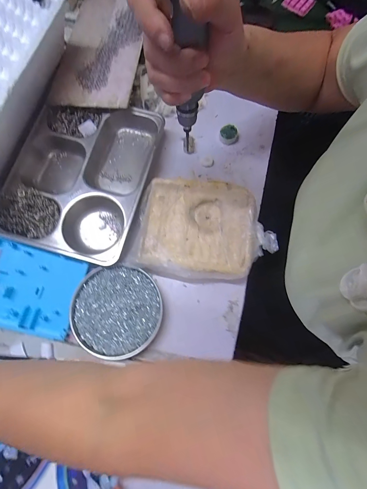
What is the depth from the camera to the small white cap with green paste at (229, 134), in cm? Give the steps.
Edges: (228, 124), (228, 145)
Actual size parallel to the image plane ≈ 4.0 cm
Size in the image = 145 - 124 = 21 px
Focal length ≈ 240 px
Depth = focal length · actual size / size in the image = 240 · 4.0 / 21 = 45.7 cm
